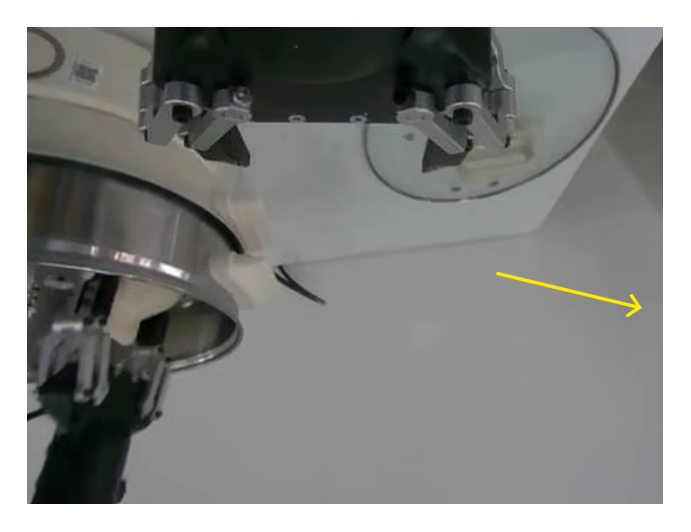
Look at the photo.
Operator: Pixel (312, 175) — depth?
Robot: 22in
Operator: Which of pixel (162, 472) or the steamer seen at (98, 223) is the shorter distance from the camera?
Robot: the steamer seen at (98, 223)
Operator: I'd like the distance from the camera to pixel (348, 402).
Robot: 25in
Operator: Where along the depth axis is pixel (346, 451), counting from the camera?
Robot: 24in
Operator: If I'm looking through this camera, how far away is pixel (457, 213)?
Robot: 26in
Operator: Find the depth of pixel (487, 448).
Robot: 23in
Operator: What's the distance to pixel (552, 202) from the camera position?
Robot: 26in
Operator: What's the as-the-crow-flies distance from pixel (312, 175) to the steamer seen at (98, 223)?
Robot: 12in
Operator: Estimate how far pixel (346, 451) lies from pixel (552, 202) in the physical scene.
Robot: 19in
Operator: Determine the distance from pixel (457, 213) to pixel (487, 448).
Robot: 14in
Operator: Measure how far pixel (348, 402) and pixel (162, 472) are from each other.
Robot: 11in
